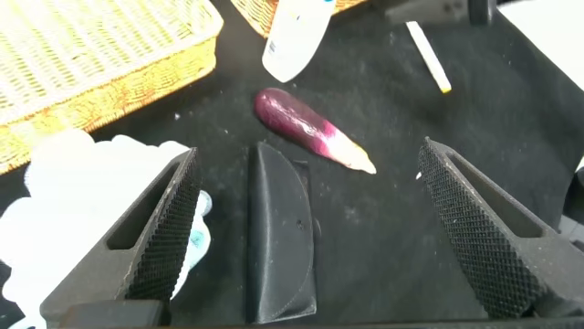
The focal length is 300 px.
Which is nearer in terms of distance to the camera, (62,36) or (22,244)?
(22,244)

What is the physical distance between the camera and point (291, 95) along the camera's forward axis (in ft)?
1.164

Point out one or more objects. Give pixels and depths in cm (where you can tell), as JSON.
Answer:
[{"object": "black glasses case", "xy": [283, 238]}, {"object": "purple eggplant", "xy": [310, 130], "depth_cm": 34.0}]

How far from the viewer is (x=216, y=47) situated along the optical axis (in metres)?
0.385

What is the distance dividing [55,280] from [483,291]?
0.781 ft

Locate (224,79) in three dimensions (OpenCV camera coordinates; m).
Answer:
(-0.078, -0.106, 0.370)

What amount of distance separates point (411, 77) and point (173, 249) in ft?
1.561

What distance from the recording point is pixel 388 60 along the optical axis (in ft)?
1.545

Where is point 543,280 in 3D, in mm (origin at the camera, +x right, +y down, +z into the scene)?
(61, 28, 69)

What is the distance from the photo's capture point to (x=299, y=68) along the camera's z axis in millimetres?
377

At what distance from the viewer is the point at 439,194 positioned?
0.375 ft

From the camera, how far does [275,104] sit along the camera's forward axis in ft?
1.110

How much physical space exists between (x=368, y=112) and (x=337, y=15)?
0.183 meters

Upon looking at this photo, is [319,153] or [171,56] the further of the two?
[319,153]

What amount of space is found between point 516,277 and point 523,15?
0.781 meters

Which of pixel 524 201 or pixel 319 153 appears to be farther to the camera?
pixel 524 201

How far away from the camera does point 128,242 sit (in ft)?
0.260

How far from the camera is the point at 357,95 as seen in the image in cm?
42.3
